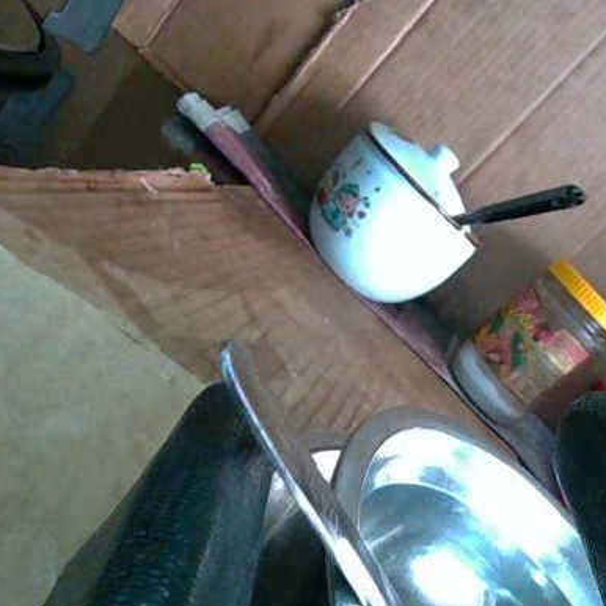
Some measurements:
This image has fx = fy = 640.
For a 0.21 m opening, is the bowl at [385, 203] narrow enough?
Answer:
yes
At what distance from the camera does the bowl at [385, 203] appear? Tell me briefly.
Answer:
Approximately 0.411 m.
